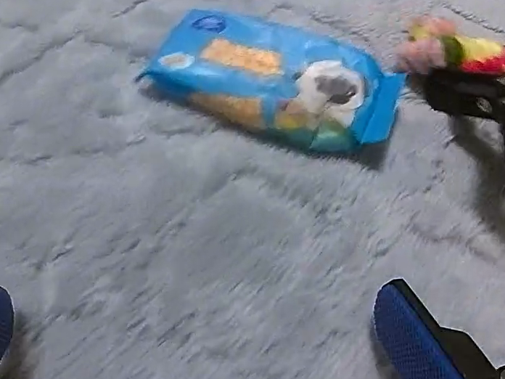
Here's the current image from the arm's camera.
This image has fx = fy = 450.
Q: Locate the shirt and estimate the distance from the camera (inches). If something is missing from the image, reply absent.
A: absent
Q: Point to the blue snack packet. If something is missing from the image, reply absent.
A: (280, 91)
